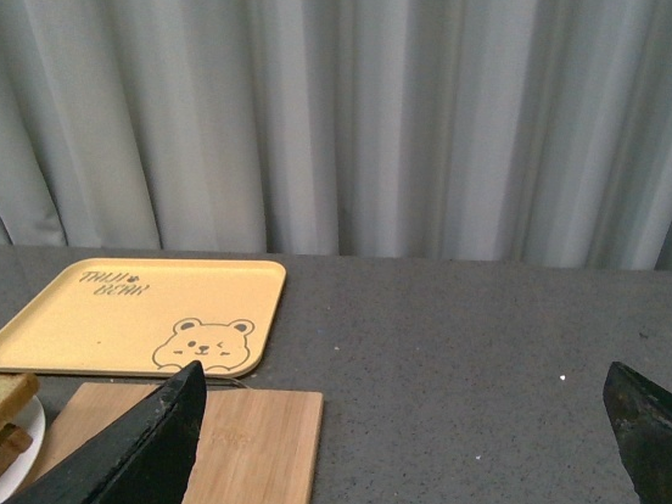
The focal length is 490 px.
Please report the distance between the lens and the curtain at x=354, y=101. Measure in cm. 66.3cm.
